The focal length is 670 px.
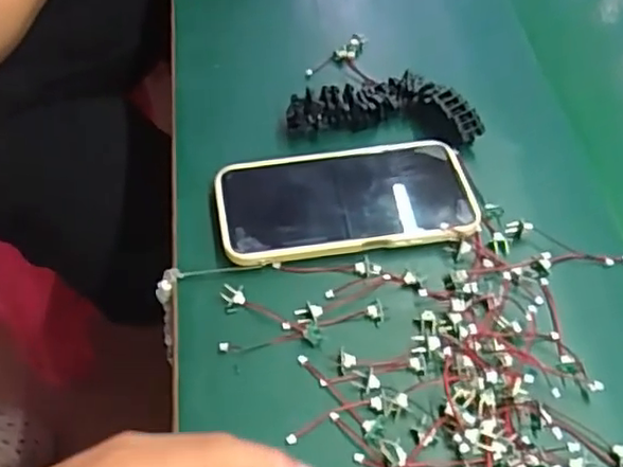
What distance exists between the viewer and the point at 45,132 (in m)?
0.615

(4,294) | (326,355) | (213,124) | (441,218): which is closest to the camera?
(326,355)

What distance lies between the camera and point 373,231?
0.444 m

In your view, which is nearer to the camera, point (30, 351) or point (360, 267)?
point (360, 267)

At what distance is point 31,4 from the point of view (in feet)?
1.923

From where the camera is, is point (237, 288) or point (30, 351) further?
point (30, 351)

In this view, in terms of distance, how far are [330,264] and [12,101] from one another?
0.375m

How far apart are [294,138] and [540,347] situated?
0.227 m

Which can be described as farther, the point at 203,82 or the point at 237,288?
the point at 203,82

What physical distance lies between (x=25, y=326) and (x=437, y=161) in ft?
3.136

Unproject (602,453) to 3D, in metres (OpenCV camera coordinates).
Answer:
(0.155, 0.119, 0.385)

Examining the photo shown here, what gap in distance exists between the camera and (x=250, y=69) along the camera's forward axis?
0.568m

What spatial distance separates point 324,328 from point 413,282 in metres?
0.068

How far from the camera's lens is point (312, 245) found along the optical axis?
0.438 metres

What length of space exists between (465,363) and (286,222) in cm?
13.9

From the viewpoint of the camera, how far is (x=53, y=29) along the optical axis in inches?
24.32

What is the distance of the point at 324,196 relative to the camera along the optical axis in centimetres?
46.1

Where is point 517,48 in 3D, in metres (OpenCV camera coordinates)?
(0.219, -0.200, 0.754)

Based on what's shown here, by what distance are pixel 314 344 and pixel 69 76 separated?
0.416 metres

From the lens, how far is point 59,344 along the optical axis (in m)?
1.184

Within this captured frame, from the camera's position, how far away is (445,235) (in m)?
0.449

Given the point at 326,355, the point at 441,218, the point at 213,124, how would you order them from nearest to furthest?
the point at 326,355
the point at 441,218
the point at 213,124

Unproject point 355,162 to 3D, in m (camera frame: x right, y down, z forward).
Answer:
(0.030, -0.051, 0.481)
